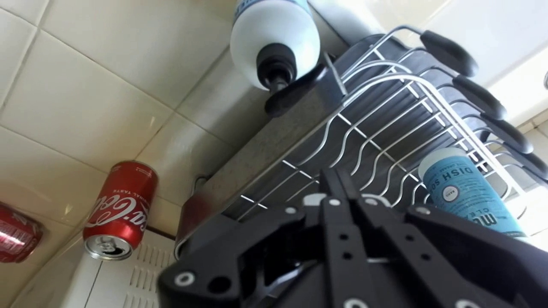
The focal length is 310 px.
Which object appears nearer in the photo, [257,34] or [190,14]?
[257,34]

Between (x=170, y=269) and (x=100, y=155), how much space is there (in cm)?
39.8

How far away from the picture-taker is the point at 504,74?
1.296ft

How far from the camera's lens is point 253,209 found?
45.4 centimetres

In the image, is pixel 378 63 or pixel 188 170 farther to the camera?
pixel 188 170

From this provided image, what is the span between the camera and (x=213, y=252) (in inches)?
3.76

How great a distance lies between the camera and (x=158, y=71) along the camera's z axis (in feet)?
1.16

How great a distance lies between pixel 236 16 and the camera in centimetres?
23.6

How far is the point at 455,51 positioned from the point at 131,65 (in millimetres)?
313

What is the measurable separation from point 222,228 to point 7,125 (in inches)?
11.56

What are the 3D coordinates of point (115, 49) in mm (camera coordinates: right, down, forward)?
(-170, -113, 333)

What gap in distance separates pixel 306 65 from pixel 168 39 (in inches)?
7.04

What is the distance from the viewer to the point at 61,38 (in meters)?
0.32

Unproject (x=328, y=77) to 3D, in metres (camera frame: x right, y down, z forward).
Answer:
(0.049, -0.073, 0.296)

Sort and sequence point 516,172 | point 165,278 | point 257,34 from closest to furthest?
point 165,278, point 257,34, point 516,172

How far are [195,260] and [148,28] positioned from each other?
300 millimetres

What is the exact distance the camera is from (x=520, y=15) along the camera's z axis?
35.0 centimetres

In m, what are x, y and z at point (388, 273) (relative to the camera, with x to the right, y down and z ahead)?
(0.032, 0.034, 0.091)

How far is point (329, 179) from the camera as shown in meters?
0.15

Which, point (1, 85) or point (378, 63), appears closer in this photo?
point (378, 63)

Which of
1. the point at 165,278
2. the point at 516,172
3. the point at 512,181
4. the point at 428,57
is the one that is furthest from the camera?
the point at 516,172

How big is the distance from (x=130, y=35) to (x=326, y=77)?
0.21 meters

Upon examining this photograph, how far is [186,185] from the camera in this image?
1.568 ft
